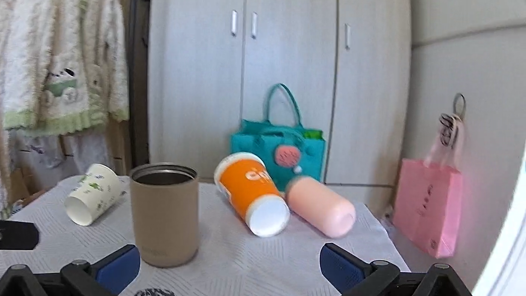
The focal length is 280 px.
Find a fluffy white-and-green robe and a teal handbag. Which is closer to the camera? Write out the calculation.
Fluffy white-and-green robe: pixel (52, 71), depth ≈ 63.9 cm
Teal handbag: pixel (278, 150), depth ≈ 82.9 cm
Comparison: 63.9 < 82.9
Closer to the camera: fluffy white-and-green robe
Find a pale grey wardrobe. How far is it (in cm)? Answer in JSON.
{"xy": [282, 53], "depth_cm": 93.2}
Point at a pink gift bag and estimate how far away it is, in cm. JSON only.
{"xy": [428, 206], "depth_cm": 73.1}
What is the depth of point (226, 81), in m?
0.976
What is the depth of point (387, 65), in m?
0.925
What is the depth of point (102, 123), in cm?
80.0
